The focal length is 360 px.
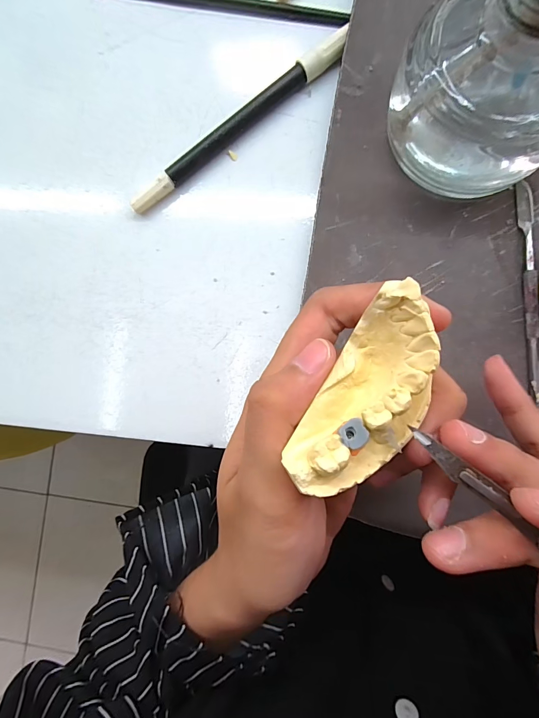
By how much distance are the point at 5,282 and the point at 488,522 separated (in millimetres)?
242

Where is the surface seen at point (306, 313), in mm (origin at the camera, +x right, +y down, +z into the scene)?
(13, -16, 129)

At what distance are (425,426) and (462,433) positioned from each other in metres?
0.011

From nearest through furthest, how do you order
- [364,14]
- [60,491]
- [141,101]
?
[364,14] → [141,101] → [60,491]

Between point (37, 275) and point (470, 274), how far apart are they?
8.74 inches

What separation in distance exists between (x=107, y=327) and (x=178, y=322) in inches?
1.51

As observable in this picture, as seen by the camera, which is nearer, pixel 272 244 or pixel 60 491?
pixel 272 244

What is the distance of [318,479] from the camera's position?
3.94 inches

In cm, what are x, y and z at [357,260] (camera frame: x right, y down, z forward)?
(4.3, -4.8, 17.5)

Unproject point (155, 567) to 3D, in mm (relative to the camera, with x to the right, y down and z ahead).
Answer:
(-68, 123, 212)

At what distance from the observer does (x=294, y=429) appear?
0.361 feet

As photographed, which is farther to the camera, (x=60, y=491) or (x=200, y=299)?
(x=60, y=491)

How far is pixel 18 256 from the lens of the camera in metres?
0.195

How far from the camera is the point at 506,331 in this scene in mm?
167

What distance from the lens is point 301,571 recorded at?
120 mm

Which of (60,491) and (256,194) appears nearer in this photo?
(256,194)

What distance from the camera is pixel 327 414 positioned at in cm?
11.1

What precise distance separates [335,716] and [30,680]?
18.1 cm

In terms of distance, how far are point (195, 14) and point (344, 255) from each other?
0.504 ft

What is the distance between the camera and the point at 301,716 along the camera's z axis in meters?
0.185

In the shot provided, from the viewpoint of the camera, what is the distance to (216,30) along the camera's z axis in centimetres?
18.9

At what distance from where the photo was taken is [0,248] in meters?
0.196

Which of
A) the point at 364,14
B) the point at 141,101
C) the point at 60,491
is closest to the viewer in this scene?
the point at 364,14
